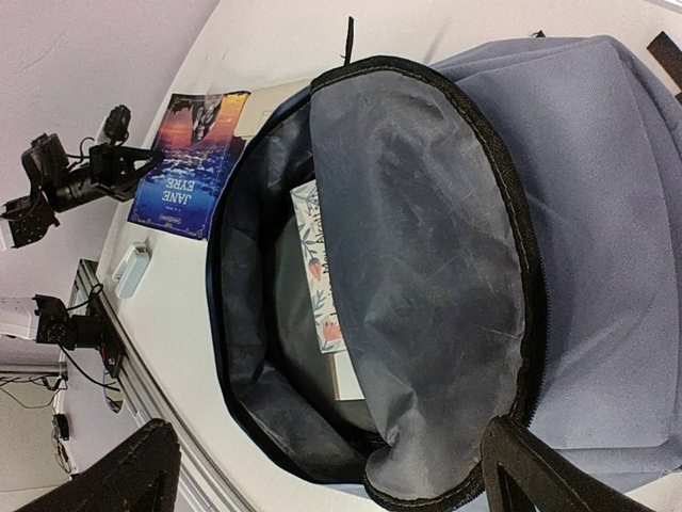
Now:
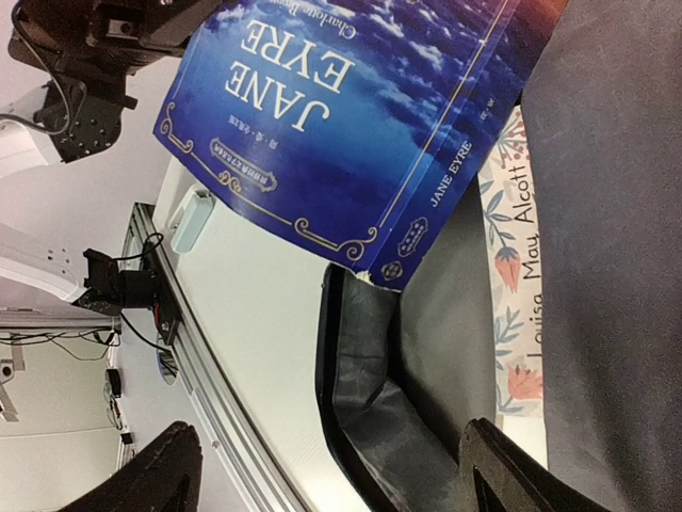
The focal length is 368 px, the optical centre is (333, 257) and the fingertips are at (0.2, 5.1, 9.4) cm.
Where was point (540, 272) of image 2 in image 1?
[329, 268]
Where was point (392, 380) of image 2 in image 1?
[269, 361]
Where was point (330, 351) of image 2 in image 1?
[222, 343]
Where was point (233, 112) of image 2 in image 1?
[167, 205]
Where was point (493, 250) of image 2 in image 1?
[307, 260]
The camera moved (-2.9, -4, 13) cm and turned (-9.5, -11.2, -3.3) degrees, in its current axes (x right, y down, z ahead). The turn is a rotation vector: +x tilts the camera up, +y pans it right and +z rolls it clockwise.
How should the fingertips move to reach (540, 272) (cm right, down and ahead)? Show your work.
Match in image 1: (329, 268)
Lens distortion: too large to triangulate
Depth by eye ~ 12.2 cm
Right of the camera ~ 7.7 cm
Down from the camera ~ 0.6 cm
Offset = (right, down, depth) - fingertips = (7.7, 0.6, 12.2) - (0.2, 5.1, 9.4) = (7.5, -4.5, 2.8) cm
Between the fingers? no
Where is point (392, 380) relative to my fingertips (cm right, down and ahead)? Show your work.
Match in image 1: (269, 361)
Lens distortion: small
Without the rotation = (269, 361) rotated by (9.5, 11.2, 3.3) degrees = (339, 295)
Shift in y = 295 - 380 = -85 px
Pixels from centre = 295 - 257 = 38 px
Depth = (focal length * move down - pixels from centre * move ahead) / shift = (368 * (-4) - 38 * 13) / (-85) = (-1472 - 494) / (-85) = -1966 / (-85) = 23.1 cm
Right of the camera ~ 3.9 cm
Down from the camera ~ 8.1 cm
Offset = (right, down, depth) - fingertips = (3.9, 8.1, 23.1) - (0.2, 5.1, 9.4) = (3.7, 3.0, 13.7) cm
Between the fingers? no
